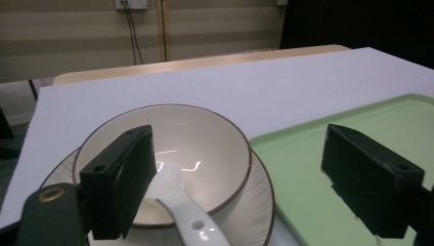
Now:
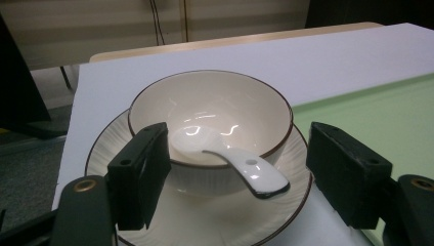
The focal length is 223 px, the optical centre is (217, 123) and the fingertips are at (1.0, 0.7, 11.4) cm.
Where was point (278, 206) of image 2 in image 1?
out of view
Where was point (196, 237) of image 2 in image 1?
out of view
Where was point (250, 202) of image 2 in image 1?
out of view
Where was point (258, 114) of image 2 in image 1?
[220, 150]
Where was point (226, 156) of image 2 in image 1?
[174, 213]
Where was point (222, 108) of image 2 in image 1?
[186, 142]
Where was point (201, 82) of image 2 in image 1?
[164, 116]
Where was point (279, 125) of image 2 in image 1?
[239, 165]
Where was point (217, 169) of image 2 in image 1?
[164, 228]
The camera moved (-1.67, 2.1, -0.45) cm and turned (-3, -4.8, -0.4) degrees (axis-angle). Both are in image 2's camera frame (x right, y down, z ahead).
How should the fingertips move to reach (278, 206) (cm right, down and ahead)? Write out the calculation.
In image 1: out of view, so can't triangulate
Estimated depth ≈ 15.9 cm
Right of the camera = (x - centre x) × depth / focal length = (278 - 217) × 15.9 / 223 = 4.3 cm
Down from the camera = (y - centre y) × depth / focal length = (206 - 123) × 15.9 / 223 = 5.9 cm
From the fingertips = (right, down, depth) - fingertips = (4.3, 5.9, 15.9) - (1.0, 0.7, 11.4) = (3.3, 5.2, 4.5) cm
If I closed now, would that point be between the fingertips? no
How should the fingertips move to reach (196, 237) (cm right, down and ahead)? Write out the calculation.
In image 1: out of view, so can't triangulate
Estimated depth ≈ 14.8 cm
Right of the camera = (x - centre x) × depth / focal length = (196 - 217) × 14.8 / 223 = -1.4 cm
Down from the camera = (y - centre y) × depth / focal length = (237 - 123) × 14.8 / 223 = 7.6 cm
From the fingertips = (right, down, depth) - fingertips = (-1.4, 7.6, 14.8) - (1.0, 0.7, 11.4) = (-2.4, 6.9, 3.4) cm
If I closed now, would that point be between the fingertips? no
